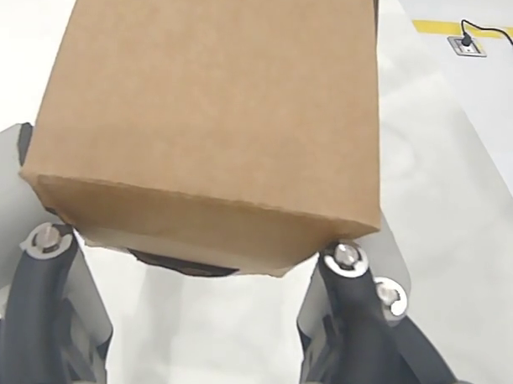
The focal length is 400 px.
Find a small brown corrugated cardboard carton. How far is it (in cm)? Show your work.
Position in the image: (209, 120)
Edges: (52, 71), (378, 123)
Size in pixels = sqrt((378 - 52)^2 + (123 - 71)^2) = 330 px
Actual size ≈ 7.8 cm
Distance = focal length * actual size / size in pixels = 400 * 7.8 / 330 = 9.5 cm
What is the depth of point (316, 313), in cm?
9.0
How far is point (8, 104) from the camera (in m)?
0.371
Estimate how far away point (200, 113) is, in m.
0.093
